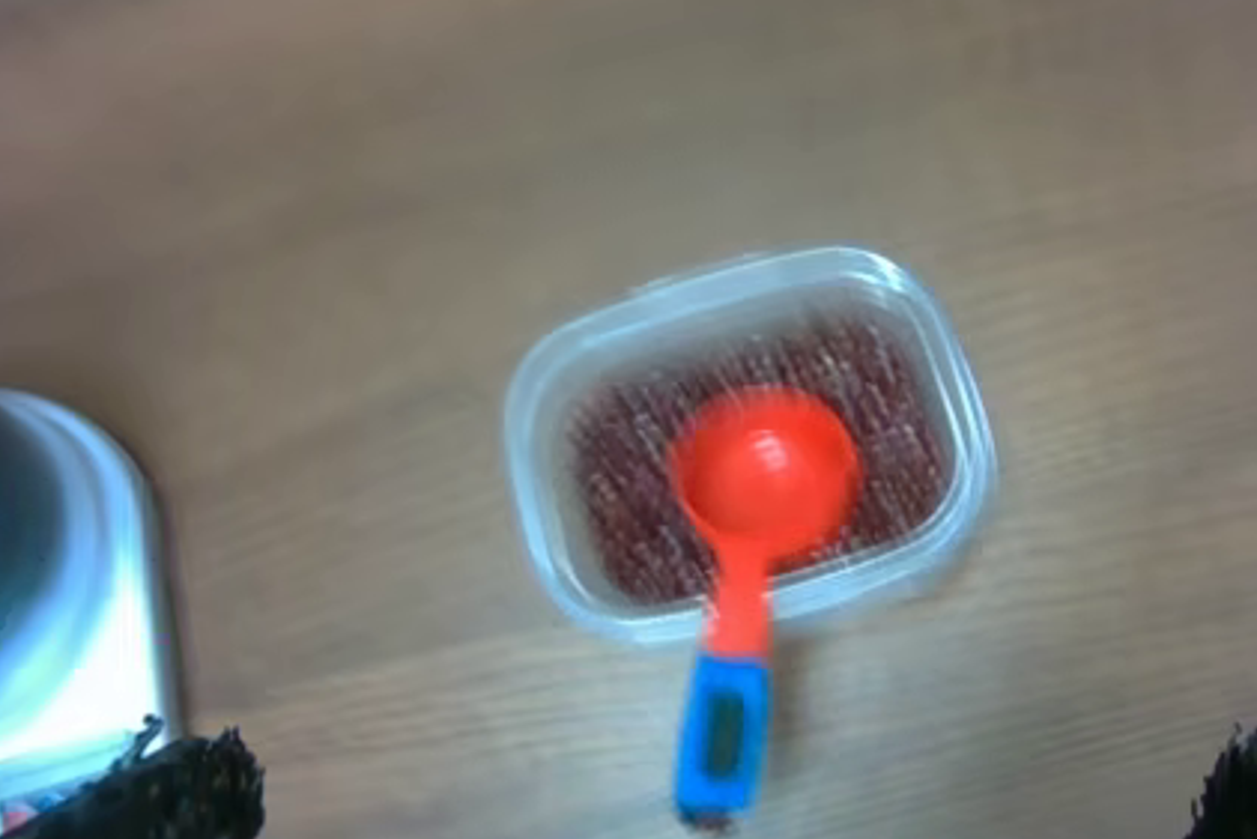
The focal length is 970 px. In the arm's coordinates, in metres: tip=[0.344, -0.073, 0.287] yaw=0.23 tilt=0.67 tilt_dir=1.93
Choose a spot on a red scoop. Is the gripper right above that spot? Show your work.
Red scoop: pixel (765, 470)
Spot straight below the gripper: (817, 698)
Offset right in the image ≈ -0.016 m
Offset up in the image ≈ 0.082 m
Image right, in the arm's axes = (cos(yaw), sin(yaw)) = (cos(0.23), sin(0.23)) = (0.974, 0.228)
Image up, in the arm's axes = (-sin(yaw), cos(yaw)) = (-0.228, 0.974)
Move = offset right · image right + offset up · image up = -0.016 · (0.974, 0.228) + 0.082 · (-0.228, 0.974) = (-0.034, 0.076) m
Target = tip + move = (0.344, -0.073) + (-0.034, 0.076) = (0.310, 0.003) m
Length of the move = √((-0.034)² + 0.076²) = 0.083 m
Lined up (within 0.02 m)? 0.083 ≥ 0.02, so no
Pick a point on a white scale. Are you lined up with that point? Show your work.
White scale: pixel (22, 735)
Spot straight below the gripper: (817, 698)
Offset right in the image ≈ -0.320 m
Offset up in the image ≈ -0.017 m
Image right, in the arm's axes = (cos(yaw), sin(yaw)) = (cos(0.23), sin(0.23)) = (0.974, 0.228)
Image up, in the arm's axes = (-sin(yaw), cos(yaw)) = (-0.228, 0.974)
Move = offset right · image right + offset up · image up = -0.320 · (0.974, 0.228) + (-0.017) · (-0.228, 0.974) = (-0.308, -0.090) m
Target = tip + move = (0.344, -0.073) + (-0.308, -0.090) = (0.036, -0.163) m
Length of the move = √((-0.308)² + (-0.090)²) = 0.321 m
Lined up (within 0.02 m)? 0.321 ≥ 0.02, so no
